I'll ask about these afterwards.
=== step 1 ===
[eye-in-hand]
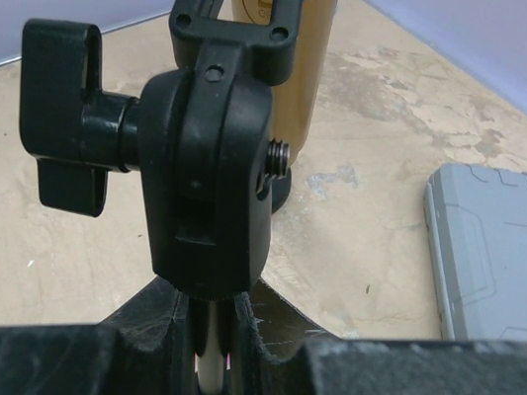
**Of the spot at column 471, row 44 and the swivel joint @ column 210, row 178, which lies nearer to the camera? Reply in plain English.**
Looking at the spot at column 471, row 44 and the swivel joint @ column 210, row 178, what sits nearer the lens is the swivel joint @ column 210, row 178.

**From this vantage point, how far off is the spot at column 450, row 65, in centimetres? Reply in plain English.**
Along the camera's viewing axis, the spot at column 450, row 65 is 58.5 cm out.

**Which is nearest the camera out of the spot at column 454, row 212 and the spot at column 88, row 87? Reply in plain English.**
Of the spot at column 88, row 87 and the spot at column 454, row 212, the one nearer the lens is the spot at column 88, row 87.

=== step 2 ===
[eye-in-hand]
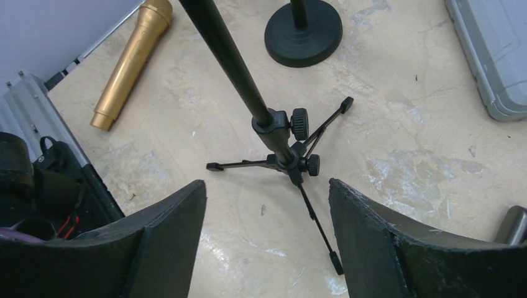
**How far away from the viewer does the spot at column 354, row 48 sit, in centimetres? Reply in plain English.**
Relative to the camera, the spot at column 354, row 48 sits at a depth of 35.9 cm.

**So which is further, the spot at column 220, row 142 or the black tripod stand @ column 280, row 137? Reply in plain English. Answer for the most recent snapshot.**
Comparing the black tripod stand @ column 280, row 137 and the spot at column 220, row 142, the more distant object is the spot at column 220, row 142.

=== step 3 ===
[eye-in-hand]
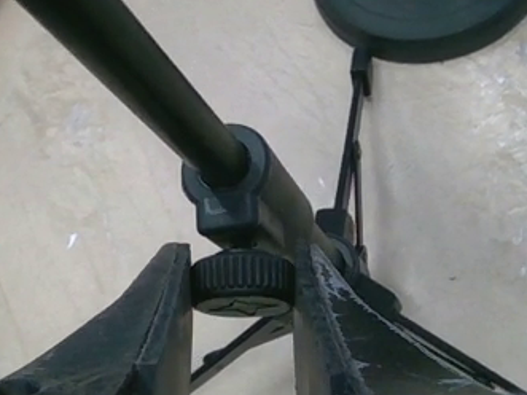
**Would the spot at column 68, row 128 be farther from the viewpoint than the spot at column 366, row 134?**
yes

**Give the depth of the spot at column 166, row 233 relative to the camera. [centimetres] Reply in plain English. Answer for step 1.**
Seen from the camera, the spot at column 166, row 233 lies at a depth of 7.7 cm.

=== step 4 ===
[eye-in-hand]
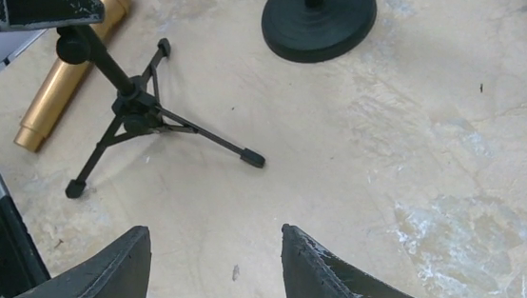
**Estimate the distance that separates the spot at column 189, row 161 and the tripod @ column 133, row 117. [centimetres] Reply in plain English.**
A string stretched from the spot at column 189, row 161 to the tripod @ column 133, row 117 would measure 6.7 cm.

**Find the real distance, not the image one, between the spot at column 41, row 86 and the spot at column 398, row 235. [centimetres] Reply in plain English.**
Measured point to point, the spot at column 41, row 86 and the spot at column 398, row 235 are 39.7 cm apart.

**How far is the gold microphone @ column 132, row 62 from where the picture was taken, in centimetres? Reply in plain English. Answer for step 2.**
The estimated depth of the gold microphone @ column 132, row 62 from the camera is 41.2 cm.

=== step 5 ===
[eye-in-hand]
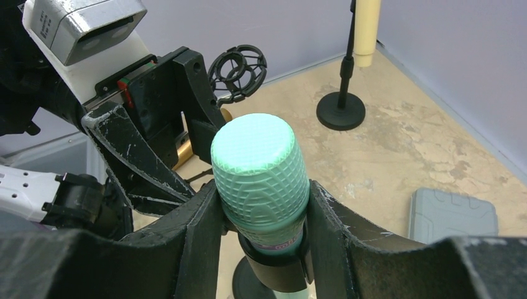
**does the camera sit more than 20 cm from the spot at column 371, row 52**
yes

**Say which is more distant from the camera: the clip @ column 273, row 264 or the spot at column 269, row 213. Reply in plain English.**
Out of the clip @ column 273, row 264 and the spot at column 269, row 213, the one further from the camera is the clip @ column 273, row 264.

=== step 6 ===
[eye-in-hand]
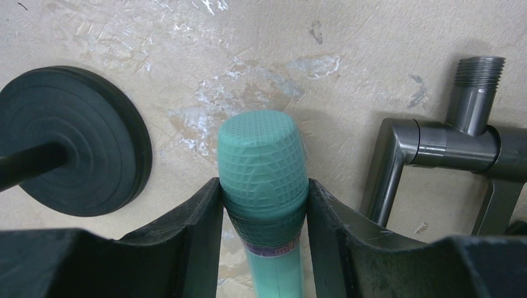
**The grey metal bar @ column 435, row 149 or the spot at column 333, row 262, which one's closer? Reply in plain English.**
Looking at the spot at column 333, row 262 and the grey metal bar @ column 435, row 149, the camera sits closer to the spot at column 333, row 262.

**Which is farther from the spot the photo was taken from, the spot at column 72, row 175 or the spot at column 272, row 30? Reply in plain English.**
Of the pair the spot at column 72, row 175 and the spot at column 272, row 30, the one farther out is the spot at column 72, row 175.

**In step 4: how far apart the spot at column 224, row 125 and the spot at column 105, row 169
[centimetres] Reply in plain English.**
The distance of the spot at column 224, row 125 from the spot at column 105, row 169 is about 12.9 cm.

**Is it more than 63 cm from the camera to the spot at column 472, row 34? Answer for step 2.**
no

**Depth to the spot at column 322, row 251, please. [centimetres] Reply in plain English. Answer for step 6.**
From the lens, the spot at column 322, row 251 is about 10.1 cm away.

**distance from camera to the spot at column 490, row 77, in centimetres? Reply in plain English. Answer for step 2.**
The spot at column 490, row 77 is at a depth of 27.5 cm.

